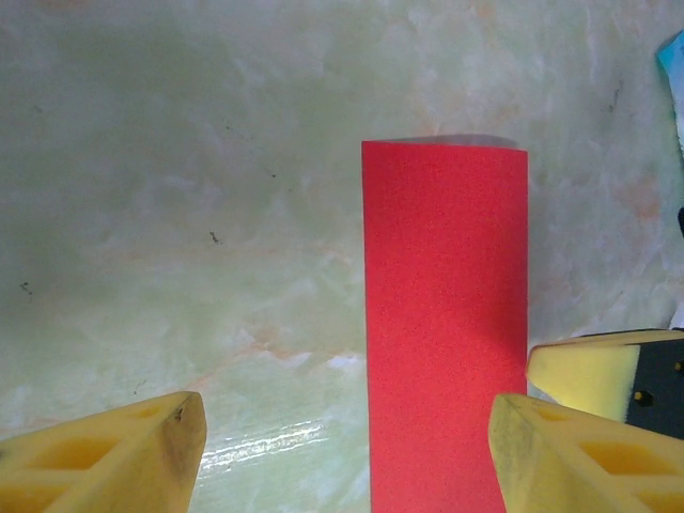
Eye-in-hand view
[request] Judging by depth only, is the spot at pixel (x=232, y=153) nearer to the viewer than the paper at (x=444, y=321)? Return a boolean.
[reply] True
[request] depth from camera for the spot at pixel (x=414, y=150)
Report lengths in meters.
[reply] 0.182
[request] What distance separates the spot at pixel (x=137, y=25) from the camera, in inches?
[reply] 4.8
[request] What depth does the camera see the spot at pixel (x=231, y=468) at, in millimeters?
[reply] 148
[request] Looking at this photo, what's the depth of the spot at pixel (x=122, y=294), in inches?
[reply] 4.9
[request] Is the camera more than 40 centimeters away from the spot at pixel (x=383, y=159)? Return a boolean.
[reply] False
